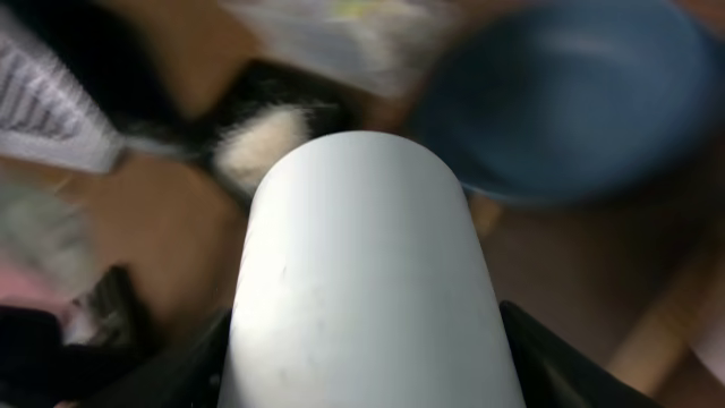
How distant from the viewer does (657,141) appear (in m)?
0.232

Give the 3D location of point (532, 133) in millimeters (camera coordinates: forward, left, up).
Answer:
(308, -147, 58)

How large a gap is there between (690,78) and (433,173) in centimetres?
23.9

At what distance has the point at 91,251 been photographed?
64.2 centimetres

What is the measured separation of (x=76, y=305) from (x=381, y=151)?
2.137 feet

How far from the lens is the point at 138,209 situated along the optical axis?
61.5cm

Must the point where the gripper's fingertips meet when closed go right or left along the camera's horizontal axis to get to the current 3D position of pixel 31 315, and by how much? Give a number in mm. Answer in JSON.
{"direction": "left", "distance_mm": 312}

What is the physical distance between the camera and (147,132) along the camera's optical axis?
170 mm

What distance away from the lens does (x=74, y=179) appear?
0.822m

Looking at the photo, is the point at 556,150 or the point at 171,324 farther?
the point at 171,324

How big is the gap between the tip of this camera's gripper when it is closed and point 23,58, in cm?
13.4

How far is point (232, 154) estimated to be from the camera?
531mm

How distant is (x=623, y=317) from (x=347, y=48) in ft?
1.373

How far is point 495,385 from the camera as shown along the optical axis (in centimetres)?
6.8

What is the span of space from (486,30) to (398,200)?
0.321 metres

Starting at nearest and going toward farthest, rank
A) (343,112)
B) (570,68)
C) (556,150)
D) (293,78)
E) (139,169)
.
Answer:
(556,150), (570,68), (343,112), (293,78), (139,169)

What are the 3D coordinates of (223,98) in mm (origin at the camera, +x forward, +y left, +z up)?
(616, 227, 175)

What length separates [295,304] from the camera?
0.070 meters

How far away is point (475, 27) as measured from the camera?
1.300 ft

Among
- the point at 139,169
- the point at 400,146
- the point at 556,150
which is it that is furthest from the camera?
the point at 139,169

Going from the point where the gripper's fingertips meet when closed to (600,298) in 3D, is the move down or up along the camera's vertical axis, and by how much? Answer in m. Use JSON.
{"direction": "down", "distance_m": 0.028}

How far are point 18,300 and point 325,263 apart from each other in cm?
109.4

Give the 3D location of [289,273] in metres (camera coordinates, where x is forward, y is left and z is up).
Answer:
(0.075, 0.014, -0.014)

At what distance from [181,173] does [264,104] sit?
0.182 meters

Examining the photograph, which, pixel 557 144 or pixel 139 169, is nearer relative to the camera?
pixel 557 144

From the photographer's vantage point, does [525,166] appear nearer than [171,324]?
Yes

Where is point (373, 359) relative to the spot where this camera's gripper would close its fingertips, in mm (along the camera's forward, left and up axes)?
(-32, -3, 8)
